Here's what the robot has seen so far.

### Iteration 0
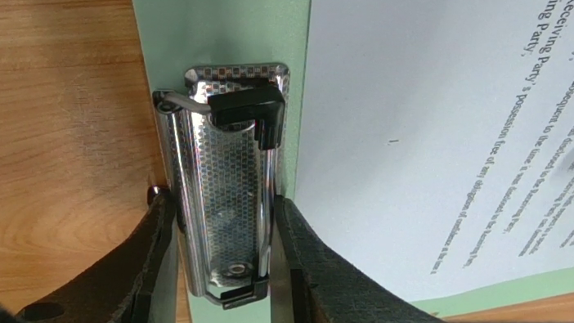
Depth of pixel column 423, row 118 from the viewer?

5.8 inches

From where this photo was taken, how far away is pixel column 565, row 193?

7.8 inches

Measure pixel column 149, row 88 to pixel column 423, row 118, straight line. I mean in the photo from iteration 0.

2.9 inches

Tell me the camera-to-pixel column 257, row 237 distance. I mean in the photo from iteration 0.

6.3 inches


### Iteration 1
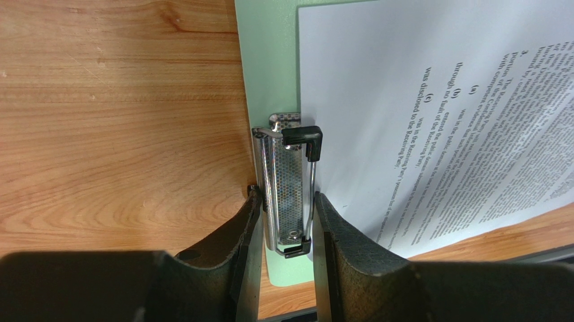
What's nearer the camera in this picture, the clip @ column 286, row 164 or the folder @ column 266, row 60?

the folder

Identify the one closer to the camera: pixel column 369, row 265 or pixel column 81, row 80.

pixel column 369, row 265

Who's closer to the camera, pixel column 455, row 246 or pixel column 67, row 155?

pixel column 67, row 155

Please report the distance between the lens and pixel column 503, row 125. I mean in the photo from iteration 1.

6.6 inches


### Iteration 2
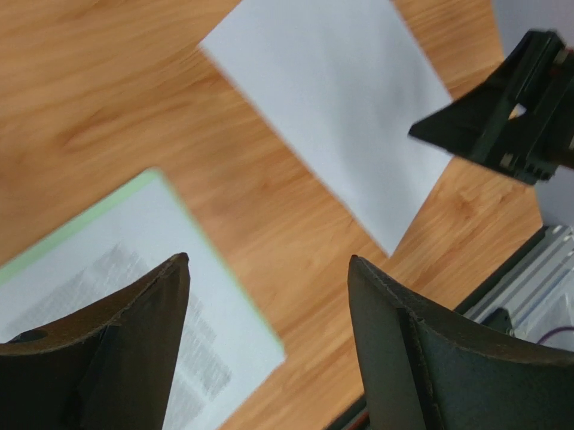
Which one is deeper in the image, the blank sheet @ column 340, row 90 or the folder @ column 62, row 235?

the blank sheet

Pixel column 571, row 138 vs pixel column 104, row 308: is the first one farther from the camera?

yes

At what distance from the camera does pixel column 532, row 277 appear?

23.6 inches


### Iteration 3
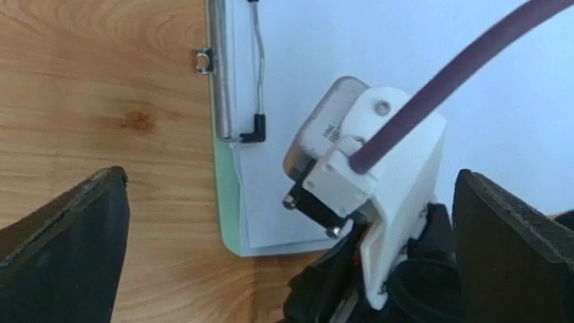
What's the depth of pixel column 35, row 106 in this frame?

13.4 inches

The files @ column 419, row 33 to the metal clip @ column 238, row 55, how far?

5.0 inches

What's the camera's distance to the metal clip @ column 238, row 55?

15.2 inches

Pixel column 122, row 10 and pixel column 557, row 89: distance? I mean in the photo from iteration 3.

12.5 inches

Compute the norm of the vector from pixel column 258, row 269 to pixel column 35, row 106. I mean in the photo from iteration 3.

5.9 inches

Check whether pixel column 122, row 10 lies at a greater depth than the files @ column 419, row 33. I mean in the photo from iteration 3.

no

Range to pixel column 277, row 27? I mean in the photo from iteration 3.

15.6 inches

